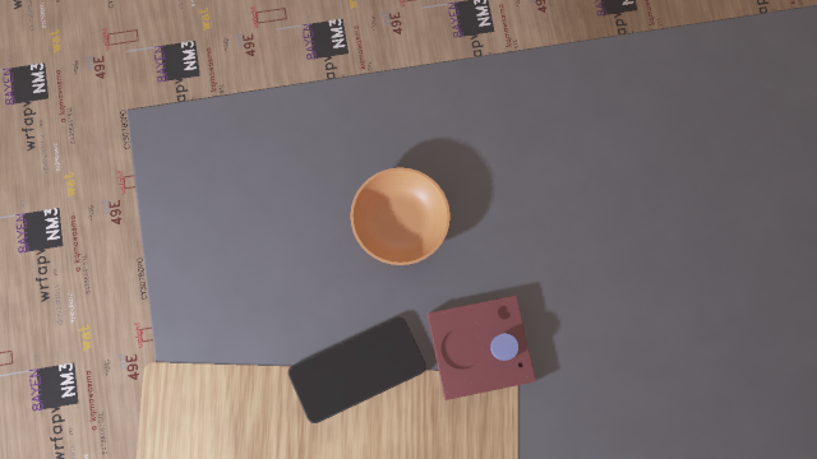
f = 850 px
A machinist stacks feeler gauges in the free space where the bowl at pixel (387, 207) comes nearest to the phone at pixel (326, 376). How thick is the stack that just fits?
roughly 60mm
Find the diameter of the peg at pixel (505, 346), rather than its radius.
roughly 29mm
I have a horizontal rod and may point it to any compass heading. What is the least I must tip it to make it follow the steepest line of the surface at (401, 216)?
roughly 0°
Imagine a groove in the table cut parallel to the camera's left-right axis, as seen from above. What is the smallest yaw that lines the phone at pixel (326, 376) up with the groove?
roughly 25°
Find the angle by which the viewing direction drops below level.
roughly 79°
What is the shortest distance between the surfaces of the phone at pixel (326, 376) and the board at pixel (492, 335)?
roughly 13mm
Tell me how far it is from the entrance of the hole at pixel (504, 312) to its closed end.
roughly 6mm
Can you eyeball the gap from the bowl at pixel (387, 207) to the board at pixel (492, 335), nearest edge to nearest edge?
roughly 58mm
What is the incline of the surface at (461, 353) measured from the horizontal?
roughly 0°
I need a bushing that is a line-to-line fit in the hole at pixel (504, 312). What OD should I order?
roughly 15mm
